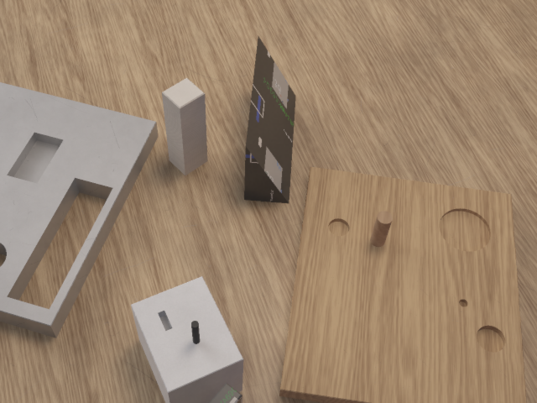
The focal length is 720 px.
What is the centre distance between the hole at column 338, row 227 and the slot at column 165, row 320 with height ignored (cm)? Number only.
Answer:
16.2
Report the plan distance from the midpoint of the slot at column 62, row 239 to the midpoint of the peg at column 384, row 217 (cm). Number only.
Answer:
24.0
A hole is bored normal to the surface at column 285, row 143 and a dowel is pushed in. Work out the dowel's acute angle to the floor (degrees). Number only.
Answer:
28
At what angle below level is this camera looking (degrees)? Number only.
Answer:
54
